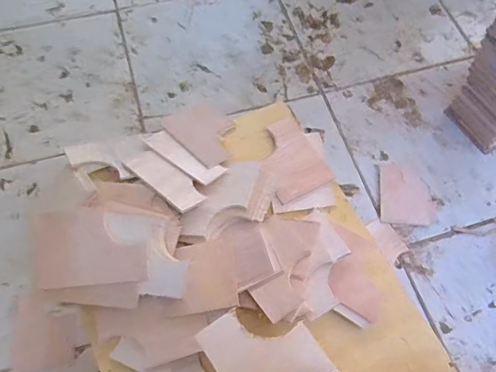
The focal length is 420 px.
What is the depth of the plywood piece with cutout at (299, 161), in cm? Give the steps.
Edges: (273, 123), (308, 193)
Actual span ~ 9.0 cm
Span in pixels = sqrt((308 - 273)**2 + (193 - 123)**2) = 78 px
Depth = focal length * actual span / span in pixels = 420 * 9.0 / 78 = 48.5 cm
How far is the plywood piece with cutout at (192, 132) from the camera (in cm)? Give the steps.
Edges: (170, 114), (224, 161)
Actual span ~ 8.4 cm
Span in pixels = sqrt((224 - 170)**2 + (161 - 114)**2) = 72 px
Depth = focal length * actual span / span in pixels = 420 * 8.4 / 72 = 49.0 cm
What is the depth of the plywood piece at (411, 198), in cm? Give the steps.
Edges: (395, 163), (395, 225)
Actual span ~ 9.2 cm
Span in pixels = 225 - 163 = 62 px
Depth = focal length * actual span / span in pixels = 420 * 9.2 / 62 = 62.3 cm
